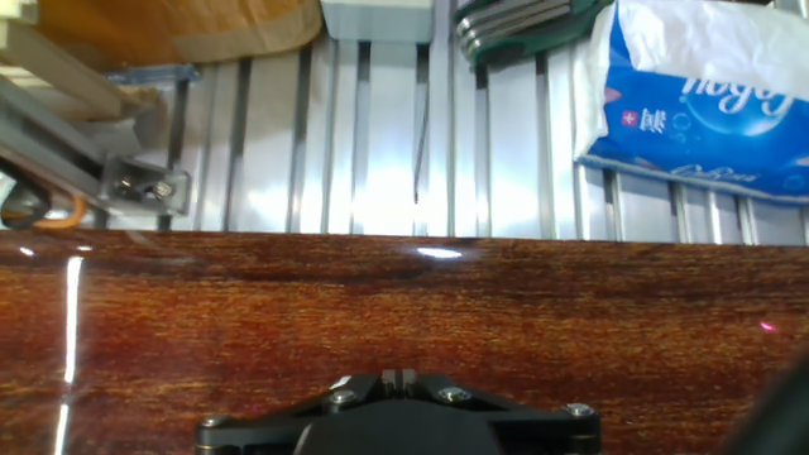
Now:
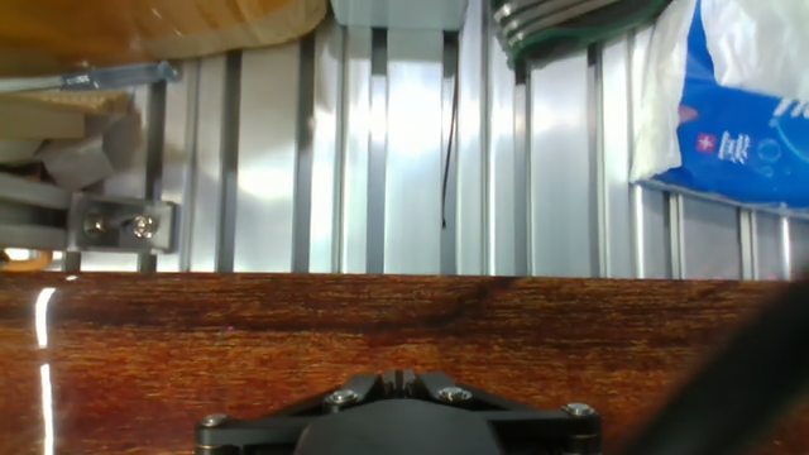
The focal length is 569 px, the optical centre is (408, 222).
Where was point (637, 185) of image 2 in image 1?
[580, 164]
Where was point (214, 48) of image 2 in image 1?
[229, 53]
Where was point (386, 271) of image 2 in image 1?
[366, 232]
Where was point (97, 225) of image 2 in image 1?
[126, 183]
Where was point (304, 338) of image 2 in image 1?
[293, 287]
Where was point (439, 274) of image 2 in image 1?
[411, 236]
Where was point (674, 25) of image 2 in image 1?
[599, 28]
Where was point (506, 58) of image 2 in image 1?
[468, 66]
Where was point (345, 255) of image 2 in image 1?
[331, 221]
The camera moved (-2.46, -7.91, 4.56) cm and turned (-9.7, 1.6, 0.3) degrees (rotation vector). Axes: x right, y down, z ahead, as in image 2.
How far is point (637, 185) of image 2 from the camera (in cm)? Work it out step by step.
Match in image 1: (580, 164)
Lens distortion: small
Without the rotation = (580, 164) rotated by (9.7, -1.6, -0.3) degrees = (567, 64)
Disparity in y = 64 - 185 = -121 px
Pixels from centre = 64 - 222 = -158 px
Depth = (focal length × move down - pixels from centre × move ahead) / disparity = (569 × (-7.91) - (-158) × 4.56) / (-121) = (-4500.79 - (-720.48)) / (-121) = -3780.31 / (-121) = 31.2 cm
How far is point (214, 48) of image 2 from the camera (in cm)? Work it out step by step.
Match in image 1: (229, 53)
Lens distortion: small
Without the rotation = (229, 53) rotated by (9.7, -1.6, -0.3) degrees = (197, -60)
Disparity in y = -60 - 48 = -108 px
Pixels from centre = -60 - 222 = -282 px
Depth = (focal length × move down - pixels from centre × move ahead) / disparity = (569 × (-7.91) - (-282) × 4.56) / (-108) = (-4500.79 - (-1285.92)) / (-108) = -3214.87 / (-108) = 29.8 cm
